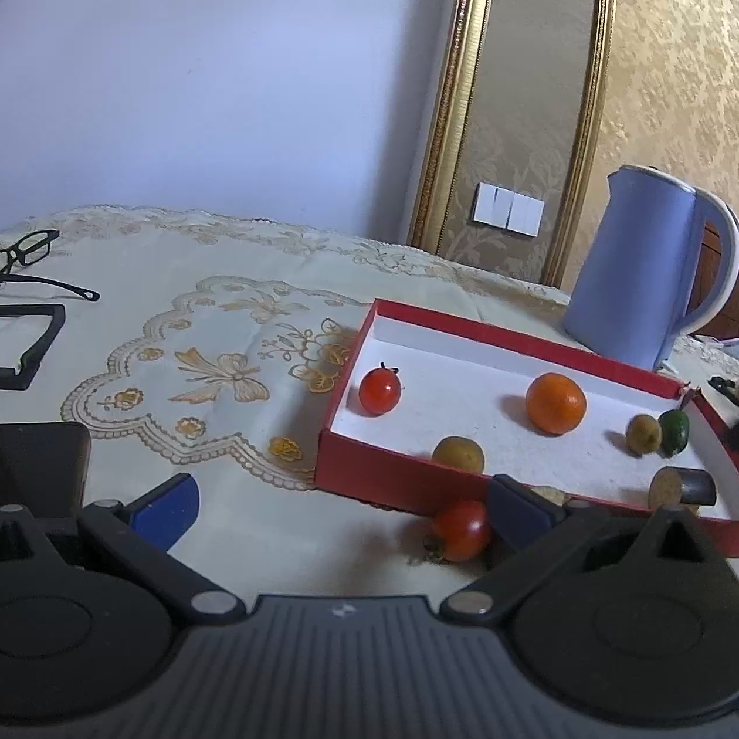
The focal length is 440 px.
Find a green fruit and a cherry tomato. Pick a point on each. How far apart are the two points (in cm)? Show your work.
Green fruit: pixel (676, 427), depth ≈ 26.7 cm
Cherry tomato: pixel (379, 390), depth ≈ 25.2 cm
Difference across the image ≈ 24.2 cm
Depth difference = 26.7 - 25.2 = 1.5 cm
Total distance = √(difference across the image² + depth difference²) = √(24.2² + 1.5²) = 24.2 cm
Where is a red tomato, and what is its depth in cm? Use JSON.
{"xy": [464, 531], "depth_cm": 16.5}
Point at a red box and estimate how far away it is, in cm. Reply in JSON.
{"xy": [461, 361], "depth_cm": 34.5}
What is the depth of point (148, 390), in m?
0.241
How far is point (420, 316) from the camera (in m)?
0.344
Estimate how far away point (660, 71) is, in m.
0.753
